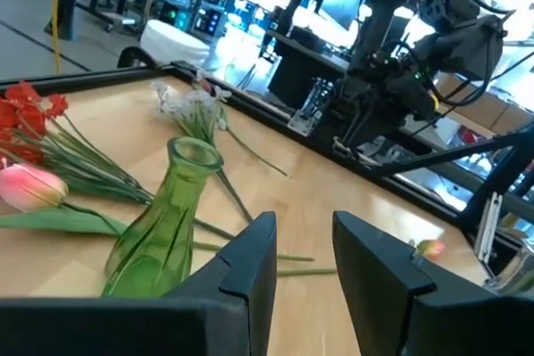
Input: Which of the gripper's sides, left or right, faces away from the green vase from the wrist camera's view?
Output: right
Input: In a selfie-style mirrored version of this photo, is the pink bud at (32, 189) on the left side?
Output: no
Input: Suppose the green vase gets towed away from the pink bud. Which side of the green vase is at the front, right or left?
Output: right
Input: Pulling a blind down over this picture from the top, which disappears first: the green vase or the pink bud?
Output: the pink bud
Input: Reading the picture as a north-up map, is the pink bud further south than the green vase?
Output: no
